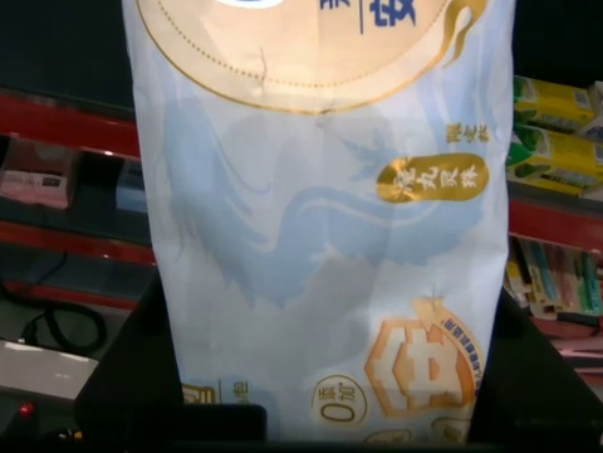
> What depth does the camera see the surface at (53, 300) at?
~110.2 centimeters
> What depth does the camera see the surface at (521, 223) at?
~43.0 centimeters
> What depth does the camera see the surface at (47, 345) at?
~105.4 centimeters
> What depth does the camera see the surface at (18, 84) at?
~33.6 centimeters
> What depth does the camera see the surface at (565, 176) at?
~40.3 centimeters
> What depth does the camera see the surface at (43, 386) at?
~88.7 centimeters
